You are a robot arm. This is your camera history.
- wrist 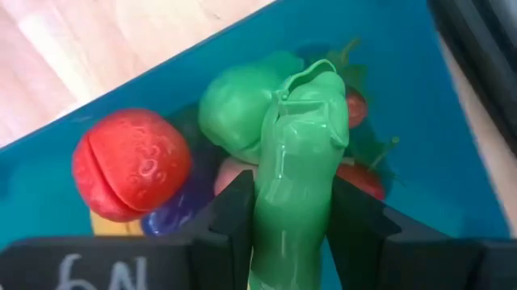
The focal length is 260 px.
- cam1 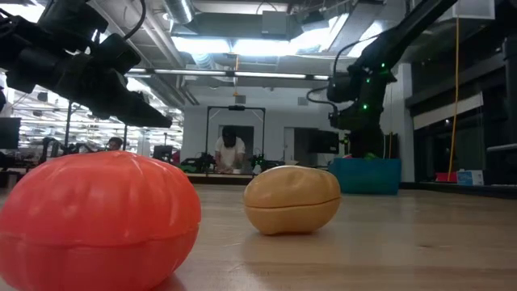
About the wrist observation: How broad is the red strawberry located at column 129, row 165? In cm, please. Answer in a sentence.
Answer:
My estimate is 4.2 cm.
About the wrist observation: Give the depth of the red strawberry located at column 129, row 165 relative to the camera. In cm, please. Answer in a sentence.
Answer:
It's about 9.0 cm away.
